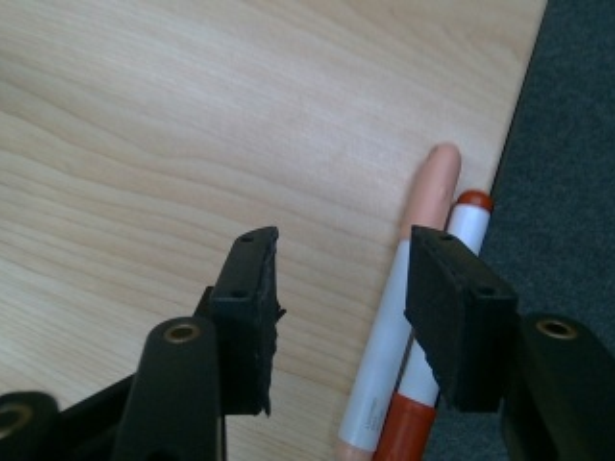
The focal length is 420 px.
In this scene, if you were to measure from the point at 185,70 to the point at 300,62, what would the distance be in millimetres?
55

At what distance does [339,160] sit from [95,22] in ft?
0.455

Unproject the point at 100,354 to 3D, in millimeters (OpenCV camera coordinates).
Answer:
(-85, 51, 171)

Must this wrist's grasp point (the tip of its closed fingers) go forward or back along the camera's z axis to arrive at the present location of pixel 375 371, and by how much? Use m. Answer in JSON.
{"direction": "forward", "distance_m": 0.045}

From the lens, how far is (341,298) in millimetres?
177

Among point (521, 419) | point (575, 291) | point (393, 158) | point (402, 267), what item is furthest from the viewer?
point (575, 291)

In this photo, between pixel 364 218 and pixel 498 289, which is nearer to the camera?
pixel 498 289

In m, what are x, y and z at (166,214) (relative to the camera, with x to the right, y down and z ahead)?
(-0.062, -0.007, 0.184)

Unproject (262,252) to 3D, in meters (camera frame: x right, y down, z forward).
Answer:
(-0.010, 0.005, 0.089)

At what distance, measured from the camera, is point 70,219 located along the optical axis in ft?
0.599

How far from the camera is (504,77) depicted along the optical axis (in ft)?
0.654

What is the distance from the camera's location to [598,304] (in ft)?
2.650

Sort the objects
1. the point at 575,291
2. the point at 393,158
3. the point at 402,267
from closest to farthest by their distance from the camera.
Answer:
the point at 402,267 → the point at 393,158 → the point at 575,291

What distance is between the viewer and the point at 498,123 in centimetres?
19.4

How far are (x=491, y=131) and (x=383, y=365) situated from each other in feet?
0.387

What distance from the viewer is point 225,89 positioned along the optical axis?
19.7 centimetres

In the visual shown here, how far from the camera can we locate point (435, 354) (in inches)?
3.26

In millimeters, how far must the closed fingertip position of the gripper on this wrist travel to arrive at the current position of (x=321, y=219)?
73

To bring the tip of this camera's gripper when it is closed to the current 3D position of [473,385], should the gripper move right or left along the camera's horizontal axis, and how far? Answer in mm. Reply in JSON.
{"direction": "right", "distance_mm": 21}

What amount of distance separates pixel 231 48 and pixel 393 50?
7.8 cm

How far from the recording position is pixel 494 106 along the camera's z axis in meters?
0.196

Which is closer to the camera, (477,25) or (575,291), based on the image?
(477,25)

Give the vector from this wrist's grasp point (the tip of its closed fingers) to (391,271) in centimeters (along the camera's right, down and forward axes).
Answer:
(2.5, 1.0, 5.8)

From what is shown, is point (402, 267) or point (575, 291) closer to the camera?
point (402, 267)

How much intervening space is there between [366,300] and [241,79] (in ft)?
0.386

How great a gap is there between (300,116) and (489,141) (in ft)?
0.288

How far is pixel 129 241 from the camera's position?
18.1 cm
